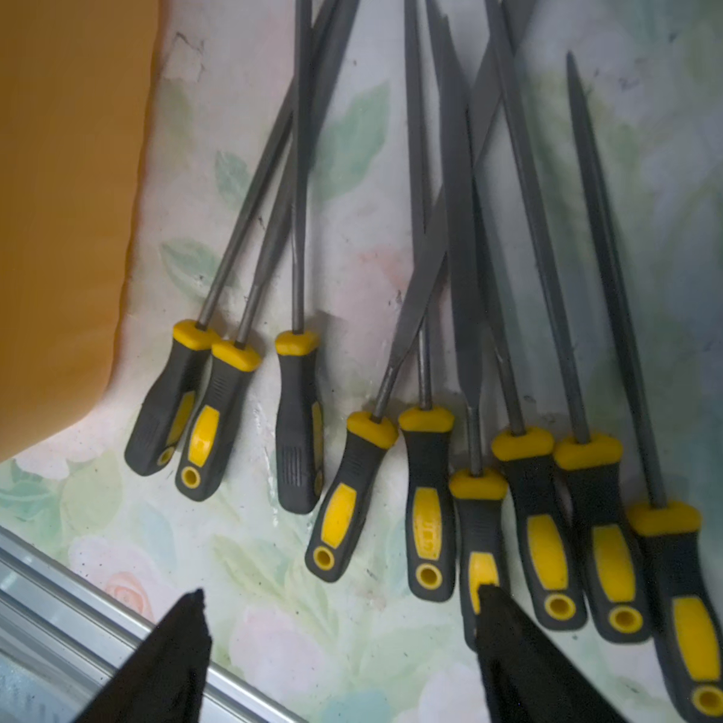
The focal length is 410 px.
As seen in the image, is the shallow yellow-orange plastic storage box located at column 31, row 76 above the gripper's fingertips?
Yes.
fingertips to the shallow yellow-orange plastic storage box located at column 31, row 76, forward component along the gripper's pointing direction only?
5.1 centimeters.
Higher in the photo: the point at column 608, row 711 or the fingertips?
The fingertips.
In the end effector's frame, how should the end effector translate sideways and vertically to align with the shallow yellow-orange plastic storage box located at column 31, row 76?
7.1 centimeters left, 10.3 centimeters up.
